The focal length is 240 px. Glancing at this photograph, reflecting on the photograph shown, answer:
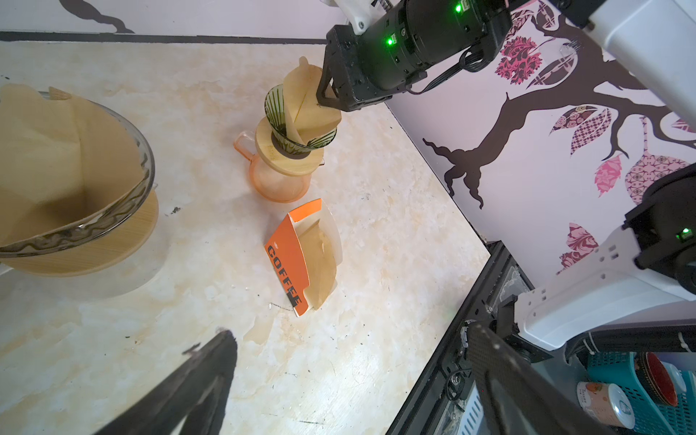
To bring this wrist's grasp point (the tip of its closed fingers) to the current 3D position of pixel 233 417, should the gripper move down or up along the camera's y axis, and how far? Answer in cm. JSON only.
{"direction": "down", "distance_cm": 17.6}

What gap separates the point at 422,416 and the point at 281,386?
0.23 meters

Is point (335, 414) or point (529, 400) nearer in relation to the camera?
point (529, 400)

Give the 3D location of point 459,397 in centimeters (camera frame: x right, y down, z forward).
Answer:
(18.0, 30.0, 40.9)

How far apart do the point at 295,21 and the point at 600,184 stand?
790 millimetres

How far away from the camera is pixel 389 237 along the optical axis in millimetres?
504

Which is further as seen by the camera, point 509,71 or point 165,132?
point 509,71

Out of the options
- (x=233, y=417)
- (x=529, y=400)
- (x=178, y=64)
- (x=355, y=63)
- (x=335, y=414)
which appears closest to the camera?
(x=529, y=400)

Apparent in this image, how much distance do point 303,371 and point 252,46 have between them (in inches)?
23.73

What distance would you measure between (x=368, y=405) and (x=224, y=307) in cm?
24.5

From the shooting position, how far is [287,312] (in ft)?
1.15

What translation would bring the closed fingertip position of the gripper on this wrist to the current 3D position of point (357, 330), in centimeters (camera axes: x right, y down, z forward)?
(1.0, 13.5, 29.7)

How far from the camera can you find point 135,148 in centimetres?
17.7

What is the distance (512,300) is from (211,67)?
0.67 meters

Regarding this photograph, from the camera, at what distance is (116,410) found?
0.24 m

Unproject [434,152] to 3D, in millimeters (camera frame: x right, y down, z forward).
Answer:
(247, -154, 734)

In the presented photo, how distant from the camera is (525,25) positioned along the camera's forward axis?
49.8 cm

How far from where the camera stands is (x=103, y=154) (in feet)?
0.60

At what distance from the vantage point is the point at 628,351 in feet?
1.85

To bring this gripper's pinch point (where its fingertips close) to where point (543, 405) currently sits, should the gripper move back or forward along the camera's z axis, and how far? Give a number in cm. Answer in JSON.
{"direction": "back", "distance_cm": 3.3}

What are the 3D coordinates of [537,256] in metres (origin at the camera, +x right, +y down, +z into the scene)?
(0.495, 0.123, 0.647)

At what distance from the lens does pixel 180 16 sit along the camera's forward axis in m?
0.46

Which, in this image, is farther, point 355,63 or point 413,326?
point 413,326

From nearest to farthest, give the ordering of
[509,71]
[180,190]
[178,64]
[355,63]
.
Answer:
[355,63] → [180,190] → [178,64] → [509,71]

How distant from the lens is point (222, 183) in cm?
38.3

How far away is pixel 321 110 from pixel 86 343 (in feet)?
1.14

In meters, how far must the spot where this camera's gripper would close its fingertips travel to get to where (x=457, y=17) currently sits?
0.21
